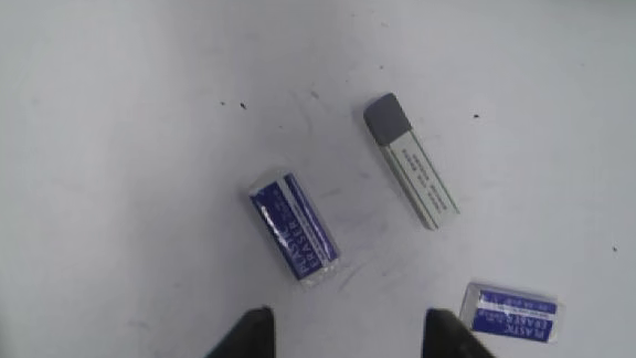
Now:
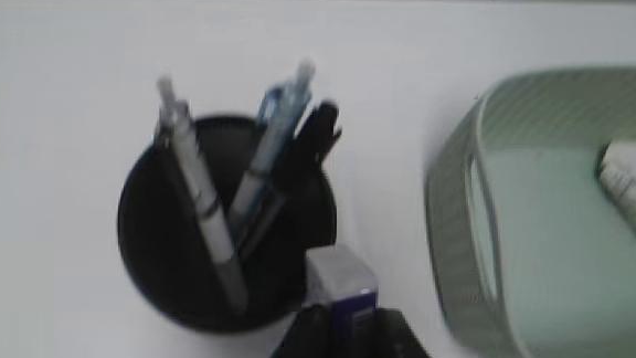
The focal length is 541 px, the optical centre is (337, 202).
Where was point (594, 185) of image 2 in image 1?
out of view
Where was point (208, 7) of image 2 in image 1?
out of view
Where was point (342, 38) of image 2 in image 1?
out of view
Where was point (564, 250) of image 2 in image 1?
out of view
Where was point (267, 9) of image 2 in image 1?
out of view
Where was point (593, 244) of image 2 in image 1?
out of view
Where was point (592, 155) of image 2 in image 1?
out of view
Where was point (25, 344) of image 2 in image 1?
out of view
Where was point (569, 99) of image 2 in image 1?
out of view
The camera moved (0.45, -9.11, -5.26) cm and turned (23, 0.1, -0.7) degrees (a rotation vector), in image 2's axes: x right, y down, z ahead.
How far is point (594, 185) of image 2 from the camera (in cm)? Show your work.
Same point in image 1: out of view, so can't triangulate
Depth by eye ≈ 36.8 cm
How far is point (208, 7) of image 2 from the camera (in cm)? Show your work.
Same point in image 1: out of view, so can't triangulate
Depth by eye ≈ 32.9 cm
